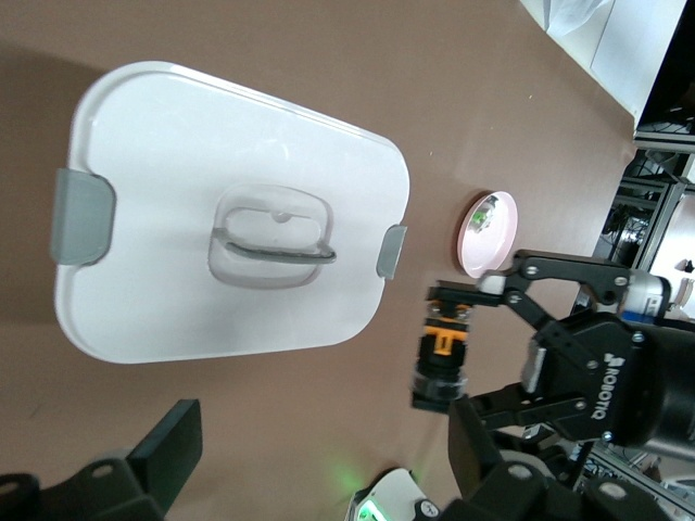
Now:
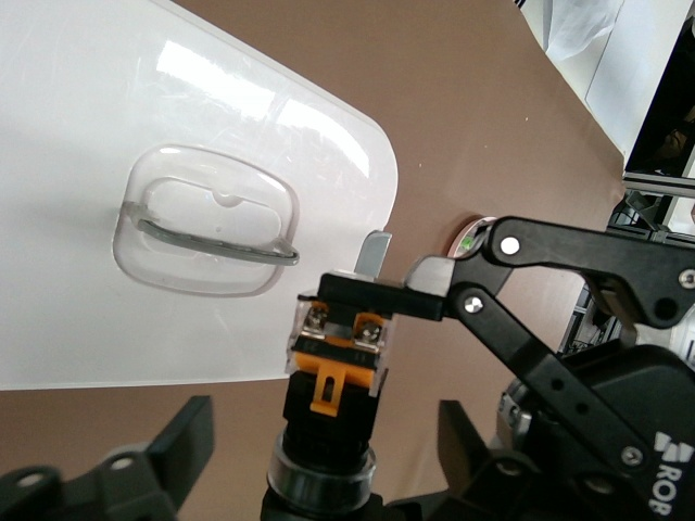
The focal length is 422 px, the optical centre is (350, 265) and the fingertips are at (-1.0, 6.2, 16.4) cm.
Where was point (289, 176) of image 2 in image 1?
[324, 194]
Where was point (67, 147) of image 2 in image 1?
[176, 197]
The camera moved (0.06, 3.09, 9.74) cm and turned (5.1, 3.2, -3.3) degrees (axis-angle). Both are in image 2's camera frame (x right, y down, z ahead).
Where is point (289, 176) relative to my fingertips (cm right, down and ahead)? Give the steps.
Same point in image 1: (324, 194)
Lens distortion: small
With the camera's turn undone = (324, 194) rotated by (-5.1, -3.2, 3.3) degrees = (304, 230)
Shift in y = 230 − 176 = 54 px
Pixels from centre = 230 − 265 = -35 px
Depth = (focal length × move down − pixels from centre × move ahead) ÷ shift = (422 × 3.09 − (-35) × 9.74) ÷ 54 = (1303.98 − (-340.9)) ÷ 54 = 1644.88 ÷ 54 = 30.5 cm
Right of the camera = (x − centre x) × depth ÷ focal length = (289 − 350) × 30.5 ÷ 422 = -4.4 cm
Down from the camera = (y − centre y) × depth ÷ focal length = (176 − 265) × 30.5 ÷ 422 = -6.4 cm
From the fingertips = (right, down, depth) − fingertips = (-4.4, -6.4, 30.5) − (-1.0, 6.2, 16.4) = (-3.4, -12.6, 14.1) cm
Between the fingers? no
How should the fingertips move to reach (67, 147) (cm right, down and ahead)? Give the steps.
Same point in image 1: (176, 197)
Lens distortion: small
With the camera's turn undone = (176, 197) rotated by (-5.1, -3.2, 3.3) degrees = (153, 223)
Shift in x = 153 − 67 = 86 px
Pixels from centre = 153 − 350 = -197 px
Depth = (focal length × move right − pixels from centre × move ahead) ÷ shift = (422 × 0.06 − (-197) × 9.74) ÷ 86 = (25.32 − (-1918.78)) ÷ 86 = 1944.1 ÷ 86 = 22.6 cm
Right of the camera ≈ -15.3 cm
Down from the camera ≈ -6.4 cm
From the fingertips = (right, down, depth) − fingertips = (-15.3, -6.4, 22.6) − (-1.0, 6.2, 16.4) = (-14.3, -12.6, 6.2) cm
Between the fingers? no
